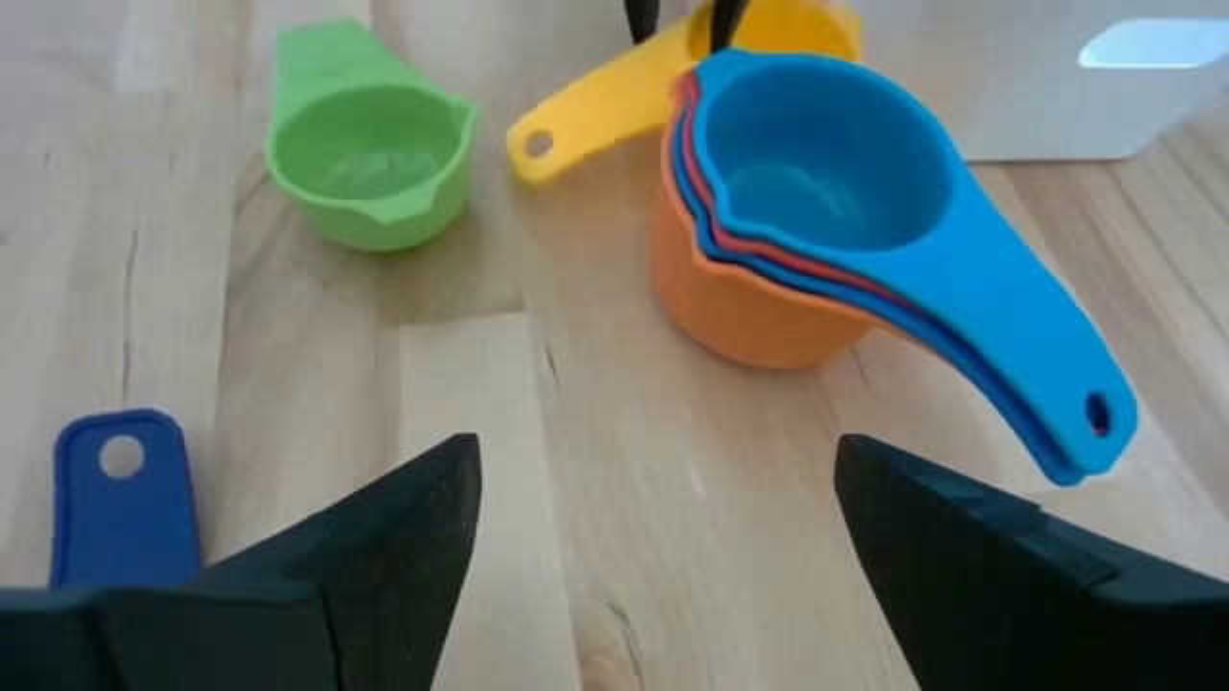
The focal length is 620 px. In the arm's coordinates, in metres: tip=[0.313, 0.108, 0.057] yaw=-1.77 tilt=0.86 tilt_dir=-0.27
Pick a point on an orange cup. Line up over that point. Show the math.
Orange cup: pixel (765, 325)
Spot straight below the gripper: (624, 545)
Offset right in the image: about 0.038 m
Offset up in the image: about 0.056 m
Image right, in the arm's axes = (cos(yaw), sin(yaw)) = (cos(-1.77), sin(-1.77)) = (-0.198, -0.980)
Image up, in the arm's axes = (-sin(yaw), cos(yaw)) = (0.980, -0.198)
Move = offset right * image right + offset up * image up = 0.038 * (-0.198, -0.980) + 0.056 * (0.980, -0.198) = (0.047, -0.048) m
New position = tip + move = (0.313, 0.108) + (0.047, -0.048) = (0.360, 0.060) m
Distance to move = sqrt(0.047^2 + (-0.048)^2) = 0.067 m
Lined up already (within 0.02 m)? 0.067 >= 0.02, so no
